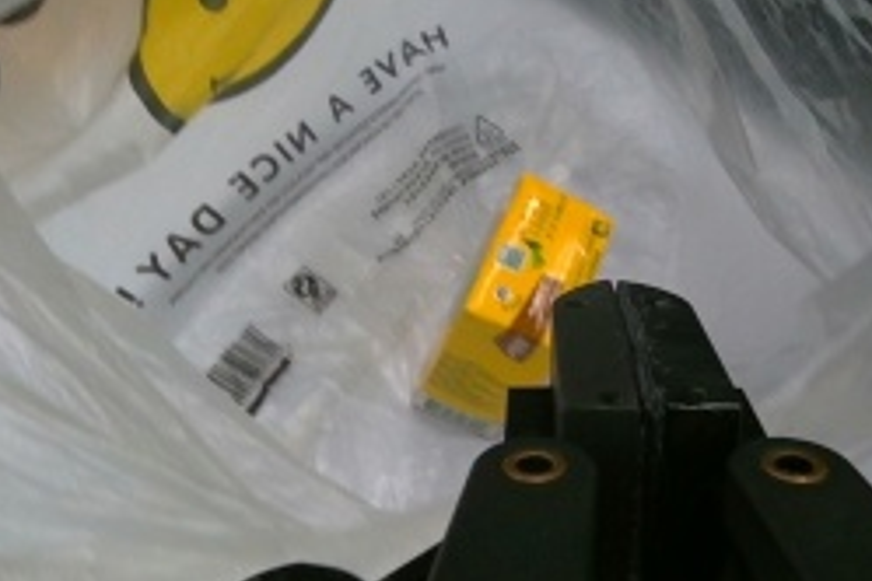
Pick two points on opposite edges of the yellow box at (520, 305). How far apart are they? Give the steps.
Physical size ≈ 9.9 cm
Edges: (467, 415), (573, 198)
Size in pixels = √((573 − 467)² + (415 − 198)²) = 242 px
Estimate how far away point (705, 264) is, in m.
0.42
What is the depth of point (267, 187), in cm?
34.7
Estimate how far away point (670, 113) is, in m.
0.45
